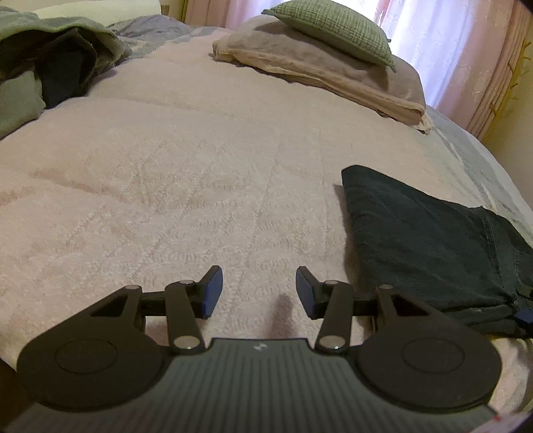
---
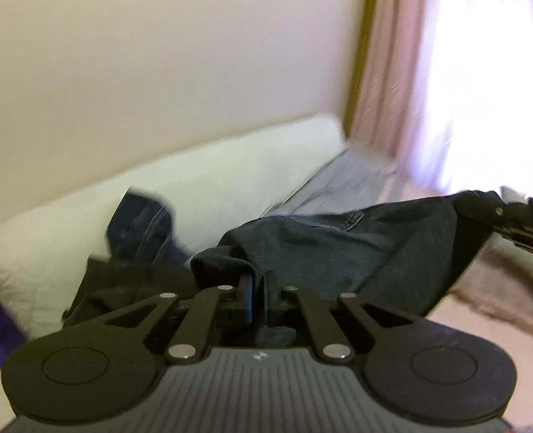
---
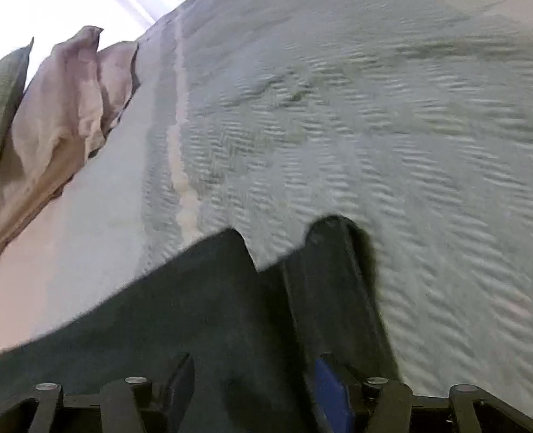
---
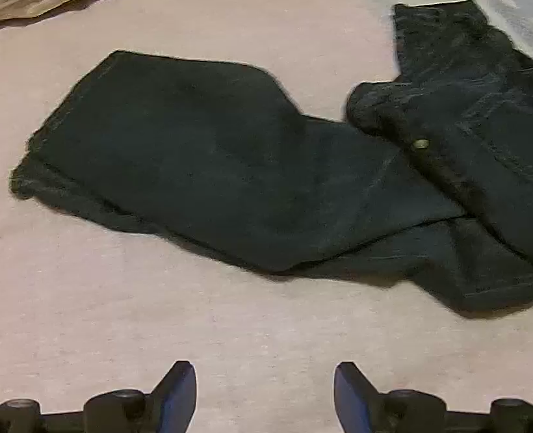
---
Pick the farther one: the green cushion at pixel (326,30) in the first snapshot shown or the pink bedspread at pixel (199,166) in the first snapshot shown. The green cushion
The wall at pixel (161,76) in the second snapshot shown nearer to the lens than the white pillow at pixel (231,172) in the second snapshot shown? Yep
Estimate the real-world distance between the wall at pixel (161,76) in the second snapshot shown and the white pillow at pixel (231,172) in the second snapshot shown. 12.3 in
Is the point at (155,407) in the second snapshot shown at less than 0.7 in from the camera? Nope
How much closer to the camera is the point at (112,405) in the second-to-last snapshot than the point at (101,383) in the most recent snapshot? 11.5 in
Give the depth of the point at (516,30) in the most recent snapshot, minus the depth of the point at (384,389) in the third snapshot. 20.0 in
